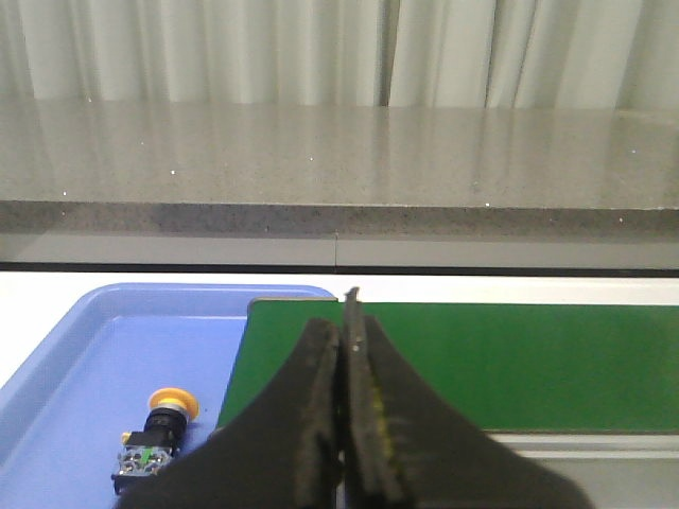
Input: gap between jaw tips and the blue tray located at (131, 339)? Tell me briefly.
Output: Around 17.0 in to the blue tray.
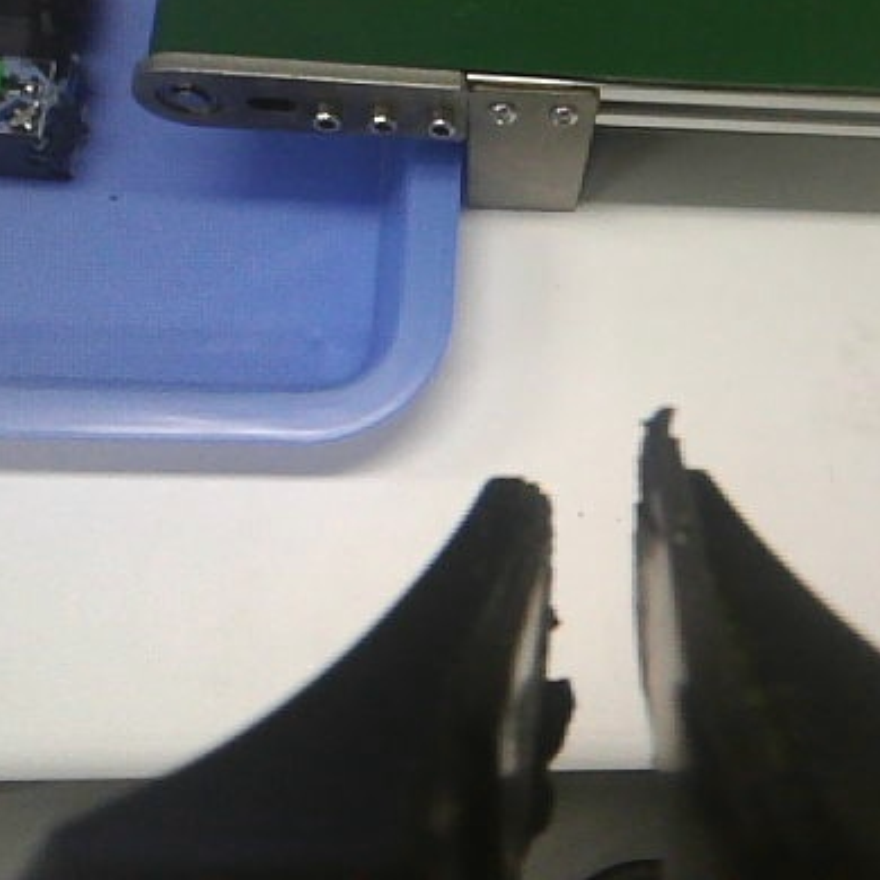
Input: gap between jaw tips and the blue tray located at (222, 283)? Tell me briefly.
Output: Around 8.6 in to the blue tray.
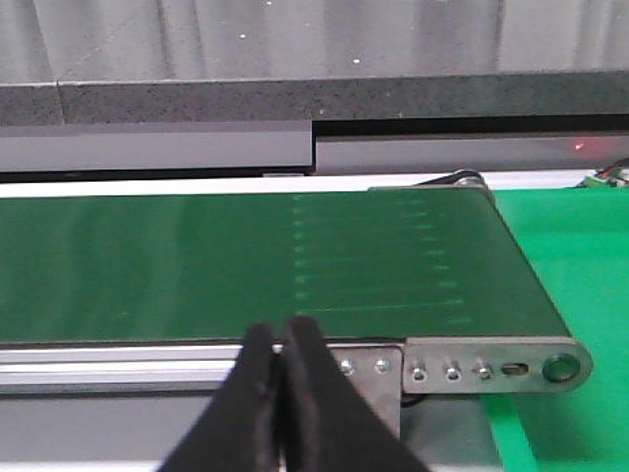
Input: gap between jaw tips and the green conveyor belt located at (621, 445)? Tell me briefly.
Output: Around 10.6 in to the green conveyor belt located at (621, 445).
